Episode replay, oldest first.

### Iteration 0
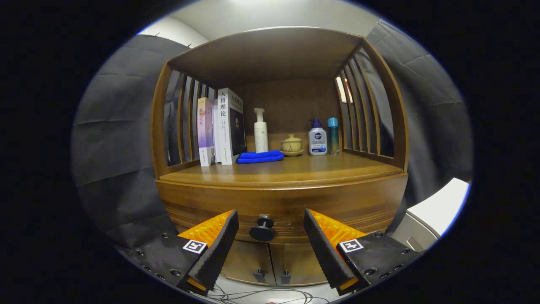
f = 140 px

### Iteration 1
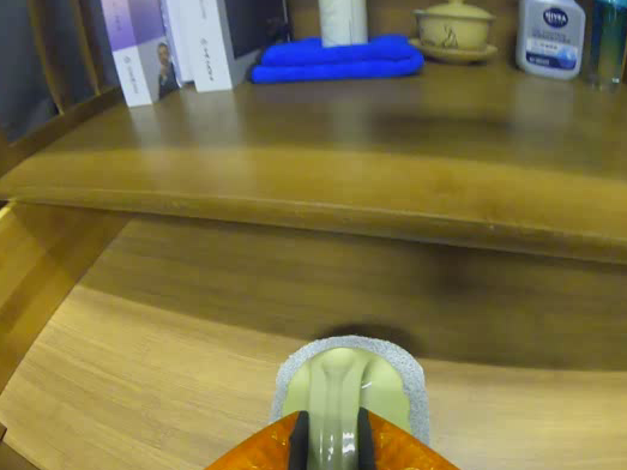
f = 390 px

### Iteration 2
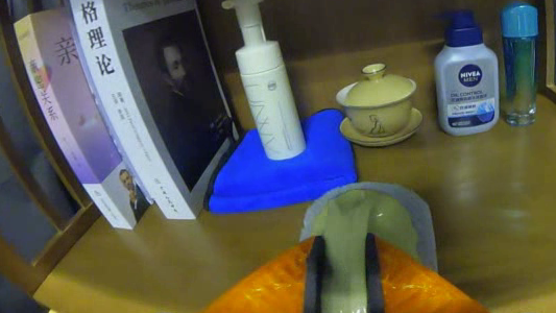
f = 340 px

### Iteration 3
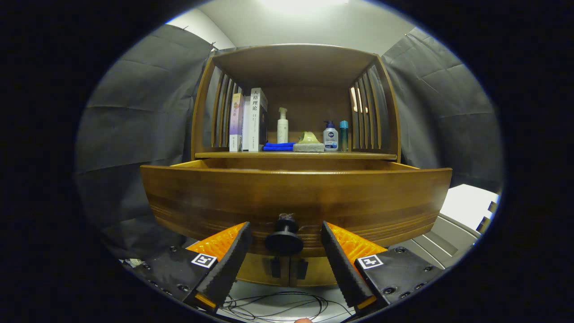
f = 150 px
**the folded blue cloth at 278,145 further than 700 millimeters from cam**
no

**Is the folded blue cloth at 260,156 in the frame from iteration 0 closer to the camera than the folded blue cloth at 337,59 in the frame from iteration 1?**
no

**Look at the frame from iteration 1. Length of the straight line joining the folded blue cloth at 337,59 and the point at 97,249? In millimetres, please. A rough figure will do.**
276

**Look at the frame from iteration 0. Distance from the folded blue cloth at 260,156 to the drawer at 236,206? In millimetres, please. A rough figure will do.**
212

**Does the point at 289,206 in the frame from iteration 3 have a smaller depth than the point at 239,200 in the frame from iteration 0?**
yes

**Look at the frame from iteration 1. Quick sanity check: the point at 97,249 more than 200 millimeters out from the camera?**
yes

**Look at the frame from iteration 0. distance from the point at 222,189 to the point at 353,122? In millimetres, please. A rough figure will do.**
451

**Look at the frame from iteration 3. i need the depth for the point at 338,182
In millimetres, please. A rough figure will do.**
138

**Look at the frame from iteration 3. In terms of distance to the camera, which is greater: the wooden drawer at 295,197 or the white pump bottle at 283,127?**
white pump bottle

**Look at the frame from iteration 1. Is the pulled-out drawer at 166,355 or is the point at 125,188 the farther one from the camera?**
pulled-out drawer at 166,355

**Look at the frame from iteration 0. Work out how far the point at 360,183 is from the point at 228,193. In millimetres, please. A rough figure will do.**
223

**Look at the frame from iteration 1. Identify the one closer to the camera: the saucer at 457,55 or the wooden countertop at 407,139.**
wooden countertop

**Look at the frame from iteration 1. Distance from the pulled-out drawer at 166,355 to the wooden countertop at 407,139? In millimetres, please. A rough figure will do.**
205

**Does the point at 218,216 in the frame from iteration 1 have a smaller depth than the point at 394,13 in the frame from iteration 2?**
yes

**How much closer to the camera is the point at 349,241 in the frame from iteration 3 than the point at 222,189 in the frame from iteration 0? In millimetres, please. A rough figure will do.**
121

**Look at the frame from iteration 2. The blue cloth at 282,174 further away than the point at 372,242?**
yes

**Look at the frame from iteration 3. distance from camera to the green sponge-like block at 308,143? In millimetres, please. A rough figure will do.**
350

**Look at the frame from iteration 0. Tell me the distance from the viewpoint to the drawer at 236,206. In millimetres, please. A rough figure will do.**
223

